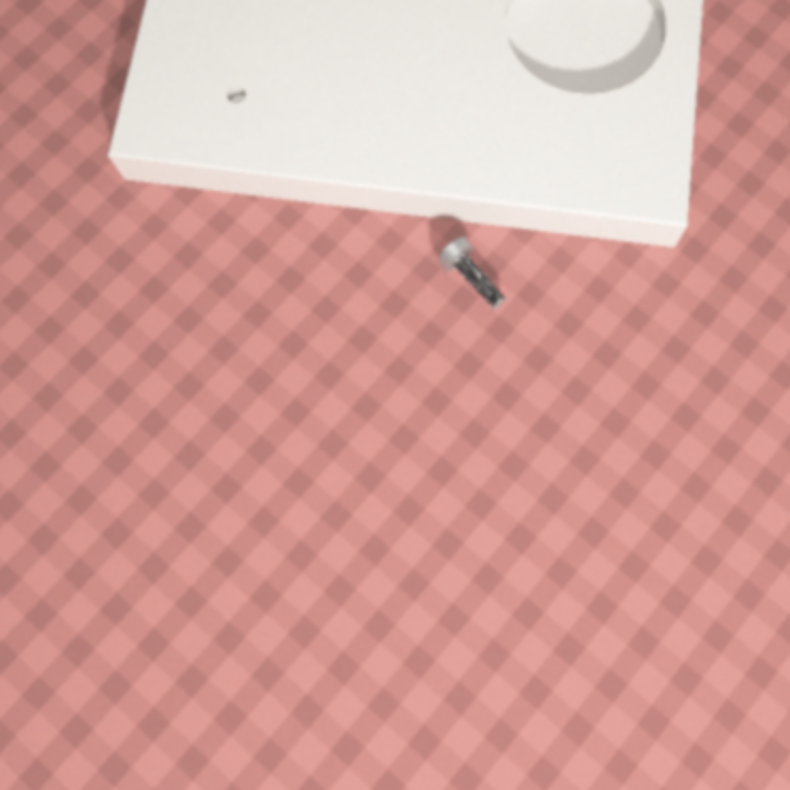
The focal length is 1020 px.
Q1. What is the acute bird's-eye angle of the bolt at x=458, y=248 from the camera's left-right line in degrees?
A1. 50

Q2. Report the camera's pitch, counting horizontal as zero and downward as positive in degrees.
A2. 76

